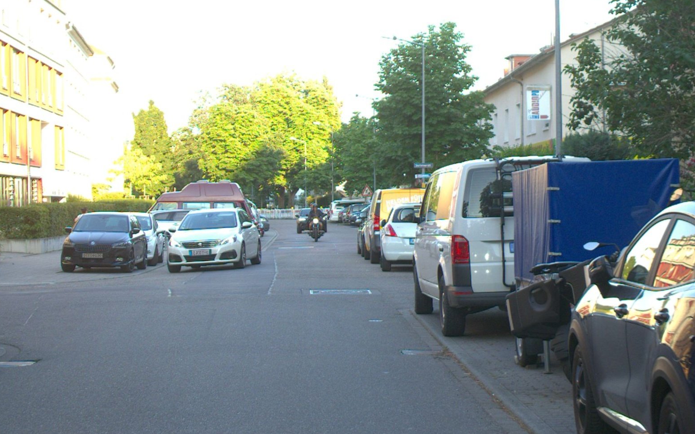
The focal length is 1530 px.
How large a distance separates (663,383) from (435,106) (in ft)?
201

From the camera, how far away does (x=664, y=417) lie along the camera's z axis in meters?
7.16

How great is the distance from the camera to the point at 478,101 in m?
69.5

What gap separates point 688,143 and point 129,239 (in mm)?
18395

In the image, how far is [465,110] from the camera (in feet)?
220

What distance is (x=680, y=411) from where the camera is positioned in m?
7.00

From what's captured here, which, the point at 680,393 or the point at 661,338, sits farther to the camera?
the point at 661,338

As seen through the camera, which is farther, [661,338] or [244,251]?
[244,251]

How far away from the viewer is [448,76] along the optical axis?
220ft

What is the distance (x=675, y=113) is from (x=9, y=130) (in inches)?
2341

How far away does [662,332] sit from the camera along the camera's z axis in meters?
7.34

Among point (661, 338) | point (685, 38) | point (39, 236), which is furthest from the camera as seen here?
point (39, 236)

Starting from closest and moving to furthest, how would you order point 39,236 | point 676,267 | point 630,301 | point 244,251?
1. point 676,267
2. point 630,301
3. point 244,251
4. point 39,236

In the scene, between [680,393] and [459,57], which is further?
[459,57]

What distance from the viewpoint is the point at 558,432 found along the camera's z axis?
10390mm

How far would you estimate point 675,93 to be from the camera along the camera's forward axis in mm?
22847

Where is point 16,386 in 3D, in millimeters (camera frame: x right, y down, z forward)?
(-2952, 1501, 13620)

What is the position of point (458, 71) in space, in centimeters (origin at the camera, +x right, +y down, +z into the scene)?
(485, -635, 6728)

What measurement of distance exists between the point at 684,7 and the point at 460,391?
9.02 metres

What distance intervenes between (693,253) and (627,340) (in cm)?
74

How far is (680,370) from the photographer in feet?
22.5

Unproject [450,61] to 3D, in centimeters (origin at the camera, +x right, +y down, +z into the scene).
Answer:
(457, -688, 6833)

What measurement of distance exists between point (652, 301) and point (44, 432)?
15.2 feet
